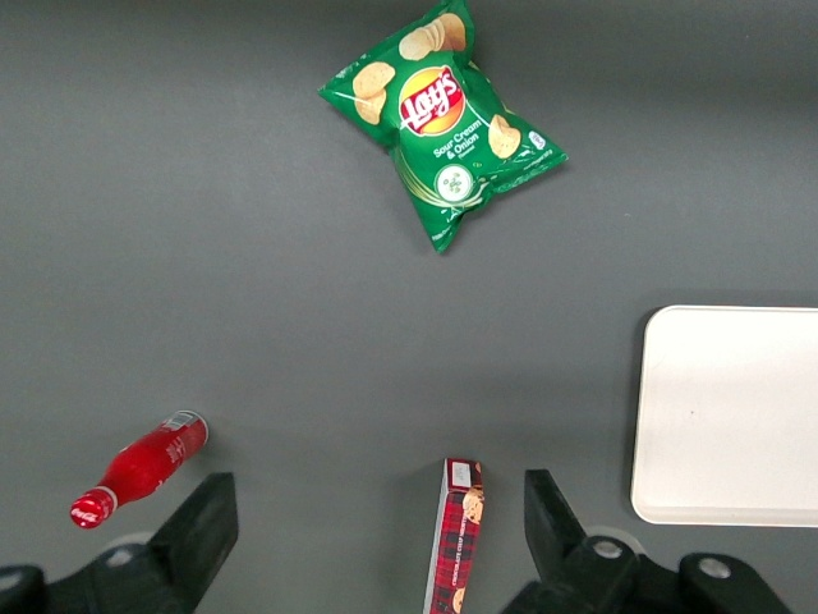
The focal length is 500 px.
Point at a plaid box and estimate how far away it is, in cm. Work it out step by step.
Position in the image: (456, 536)
Edges: (434, 534), (477, 540)
Span in the image = √((477 - 434)² + (540 - 534)²) = 43 px
Actual span ≈ 4.5 cm
Distance = focal length × actual span / span in the image = 500 × 4.5 / 43 = 52.3 cm
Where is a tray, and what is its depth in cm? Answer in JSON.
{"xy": [729, 415], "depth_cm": 58.9}
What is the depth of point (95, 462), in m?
0.59
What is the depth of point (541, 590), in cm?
8.5
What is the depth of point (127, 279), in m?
0.57
